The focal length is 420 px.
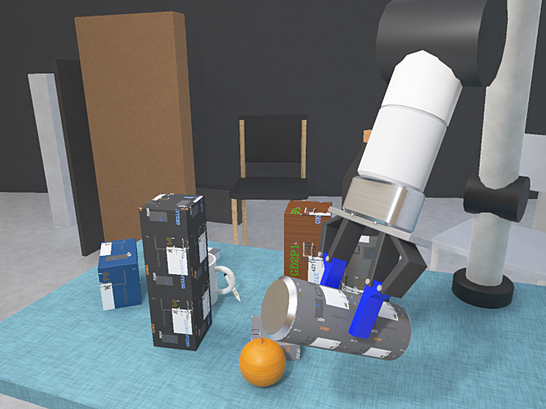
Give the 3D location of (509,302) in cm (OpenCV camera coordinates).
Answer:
(41.6, 17.2, 74.1)

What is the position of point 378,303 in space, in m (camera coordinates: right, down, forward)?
(0.086, 0.081, 0.344)

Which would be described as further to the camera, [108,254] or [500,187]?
[108,254]

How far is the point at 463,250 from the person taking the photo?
1570 millimetres

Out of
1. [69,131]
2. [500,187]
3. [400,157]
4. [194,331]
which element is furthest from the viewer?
[69,131]

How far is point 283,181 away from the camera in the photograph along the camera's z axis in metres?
2.562

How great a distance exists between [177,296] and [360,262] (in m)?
0.287

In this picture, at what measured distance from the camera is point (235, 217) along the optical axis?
2.346m

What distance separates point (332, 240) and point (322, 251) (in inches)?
0.64

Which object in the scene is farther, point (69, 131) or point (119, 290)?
point (69, 131)

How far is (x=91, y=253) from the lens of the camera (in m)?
2.681

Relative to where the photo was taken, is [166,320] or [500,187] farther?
[500,187]

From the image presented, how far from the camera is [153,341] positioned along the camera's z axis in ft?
2.096

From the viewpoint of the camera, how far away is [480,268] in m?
0.742

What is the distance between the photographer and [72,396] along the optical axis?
0.544m

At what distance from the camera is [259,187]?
95.65 inches

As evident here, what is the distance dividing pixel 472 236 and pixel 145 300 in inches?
23.66

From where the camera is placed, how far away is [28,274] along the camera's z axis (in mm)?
2413

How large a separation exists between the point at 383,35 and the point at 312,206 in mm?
337

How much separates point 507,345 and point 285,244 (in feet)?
1.213

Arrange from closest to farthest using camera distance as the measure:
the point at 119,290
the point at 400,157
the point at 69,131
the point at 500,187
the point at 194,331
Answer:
the point at 400,157 → the point at 194,331 → the point at 500,187 → the point at 119,290 → the point at 69,131

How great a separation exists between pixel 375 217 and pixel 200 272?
0.354 meters

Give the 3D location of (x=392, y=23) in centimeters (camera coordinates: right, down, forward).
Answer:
(10.1, -15.3, 35.5)
